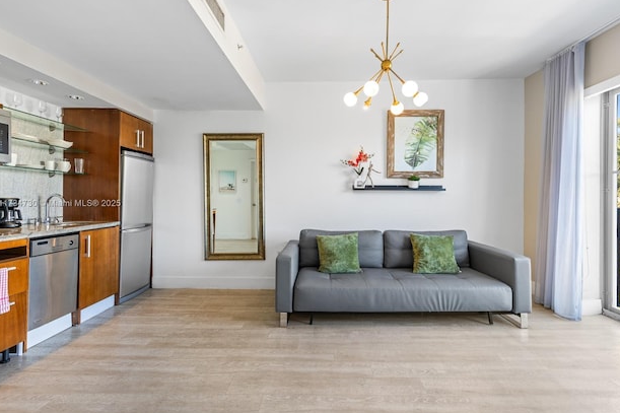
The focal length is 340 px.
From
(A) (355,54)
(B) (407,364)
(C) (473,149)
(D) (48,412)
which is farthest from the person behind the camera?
(C) (473,149)

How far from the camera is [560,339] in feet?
9.20

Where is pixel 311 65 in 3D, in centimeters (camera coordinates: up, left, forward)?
(159, -1, 380)

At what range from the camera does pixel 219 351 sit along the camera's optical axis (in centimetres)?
263

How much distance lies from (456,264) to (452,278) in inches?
14.5

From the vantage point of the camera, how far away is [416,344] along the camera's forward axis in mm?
2735

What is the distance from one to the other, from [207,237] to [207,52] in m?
2.51

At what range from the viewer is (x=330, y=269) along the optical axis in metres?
3.54

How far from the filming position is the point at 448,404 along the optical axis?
1.95 metres

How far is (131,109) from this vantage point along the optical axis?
397cm

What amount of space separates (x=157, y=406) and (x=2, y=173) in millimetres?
2673

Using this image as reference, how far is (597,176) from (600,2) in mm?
1633

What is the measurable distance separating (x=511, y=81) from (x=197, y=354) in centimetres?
463

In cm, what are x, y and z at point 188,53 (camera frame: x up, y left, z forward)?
(121, 96, 268)

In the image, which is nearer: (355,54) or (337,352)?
(337,352)

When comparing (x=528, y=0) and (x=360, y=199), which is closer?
(x=528, y=0)

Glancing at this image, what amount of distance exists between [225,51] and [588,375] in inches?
137

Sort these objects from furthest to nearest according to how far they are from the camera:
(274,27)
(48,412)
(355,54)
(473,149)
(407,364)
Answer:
(473,149) > (355,54) > (274,27) > (407,364) > (48,412)

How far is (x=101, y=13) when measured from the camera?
2.12m

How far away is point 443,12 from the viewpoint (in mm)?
2677

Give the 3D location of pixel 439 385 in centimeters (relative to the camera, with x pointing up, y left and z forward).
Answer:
(-113, -82, 214)

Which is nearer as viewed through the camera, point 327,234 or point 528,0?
point 528,0

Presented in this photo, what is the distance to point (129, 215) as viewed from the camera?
3.94 m
